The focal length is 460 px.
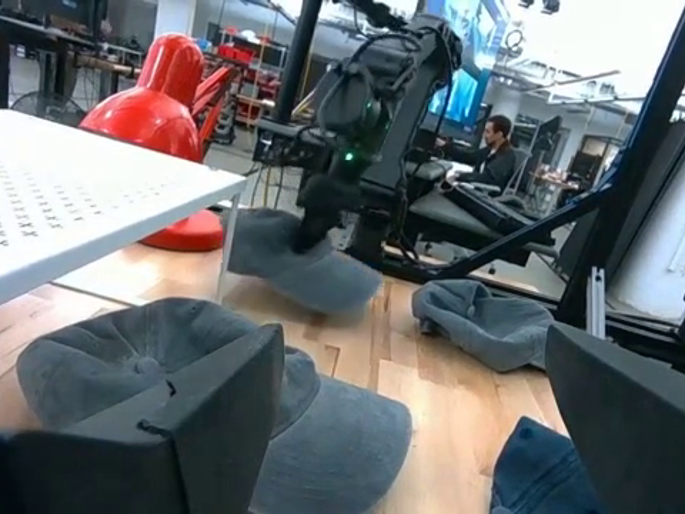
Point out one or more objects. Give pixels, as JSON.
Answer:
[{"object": "person", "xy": [494, 143]}]

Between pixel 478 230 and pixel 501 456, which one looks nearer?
pixel 501 456

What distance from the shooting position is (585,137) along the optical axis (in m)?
3.874

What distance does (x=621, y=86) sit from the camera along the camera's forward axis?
3664 mm

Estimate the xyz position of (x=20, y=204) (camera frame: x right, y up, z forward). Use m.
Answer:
(-0.162, 0.026, 0.244)

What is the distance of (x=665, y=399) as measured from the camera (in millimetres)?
65

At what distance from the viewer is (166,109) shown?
0.537 m

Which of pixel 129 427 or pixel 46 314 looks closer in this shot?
pixel 129 427

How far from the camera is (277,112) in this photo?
119.3 centimetres

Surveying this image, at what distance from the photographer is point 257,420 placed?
0.297 feet

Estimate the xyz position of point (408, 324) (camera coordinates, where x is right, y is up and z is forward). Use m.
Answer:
(0.088, -0.090, 0.606)

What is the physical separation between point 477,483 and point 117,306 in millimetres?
372

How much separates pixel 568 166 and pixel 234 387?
4473 millimetres

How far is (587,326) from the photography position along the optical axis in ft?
2.253

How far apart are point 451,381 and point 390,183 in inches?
13.04

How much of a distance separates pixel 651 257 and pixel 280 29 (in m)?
3.409

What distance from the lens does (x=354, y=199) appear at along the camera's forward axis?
55.4cm
